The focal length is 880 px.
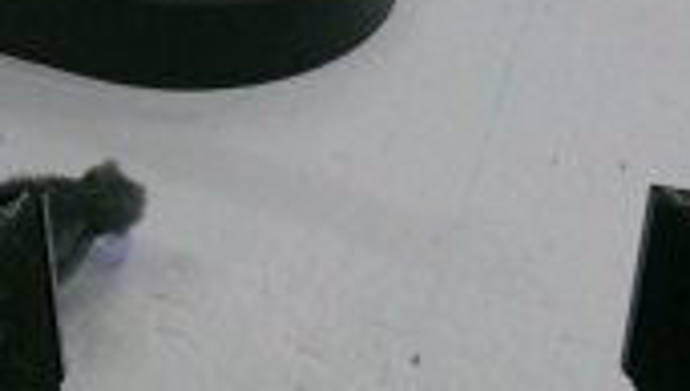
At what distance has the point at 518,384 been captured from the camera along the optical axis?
0.673ft

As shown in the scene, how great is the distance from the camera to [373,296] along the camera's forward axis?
221 mm

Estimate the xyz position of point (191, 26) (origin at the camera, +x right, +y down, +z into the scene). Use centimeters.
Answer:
(-4.6, -5.0, 26.3)

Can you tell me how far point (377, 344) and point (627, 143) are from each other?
115 millimetres

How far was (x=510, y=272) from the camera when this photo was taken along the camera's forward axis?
23.2cm

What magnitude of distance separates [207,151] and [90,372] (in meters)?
0.084

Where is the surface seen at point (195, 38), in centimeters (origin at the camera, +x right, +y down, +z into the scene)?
(-4.5, -4.7, 26.6)

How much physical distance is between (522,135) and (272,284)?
0.325 feet

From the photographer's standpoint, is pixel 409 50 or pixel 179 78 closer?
pixel 179 78

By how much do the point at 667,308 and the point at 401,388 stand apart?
103 mm

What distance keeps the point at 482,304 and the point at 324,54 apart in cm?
10.8

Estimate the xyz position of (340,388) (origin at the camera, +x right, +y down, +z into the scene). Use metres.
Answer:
(-0.001, 0.045, 0.199)

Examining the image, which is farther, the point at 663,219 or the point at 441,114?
the point at 441,114

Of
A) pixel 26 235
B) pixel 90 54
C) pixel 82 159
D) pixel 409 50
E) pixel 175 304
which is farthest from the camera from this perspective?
pixel 409 50

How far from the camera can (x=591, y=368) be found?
21.1 cm

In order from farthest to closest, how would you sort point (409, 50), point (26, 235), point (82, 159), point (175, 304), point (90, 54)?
point (409, 50) → point (90, 54) → point (82, 159) → point (175, 304) → point (26, 235)

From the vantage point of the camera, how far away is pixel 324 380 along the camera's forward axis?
20.0 cm

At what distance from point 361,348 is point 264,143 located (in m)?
0.080

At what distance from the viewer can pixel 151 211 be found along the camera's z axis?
0.236 metres

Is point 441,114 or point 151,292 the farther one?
point 441,114

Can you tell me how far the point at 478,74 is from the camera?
29.8 centimetres

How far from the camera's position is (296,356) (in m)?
0.205

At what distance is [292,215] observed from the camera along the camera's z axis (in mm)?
240
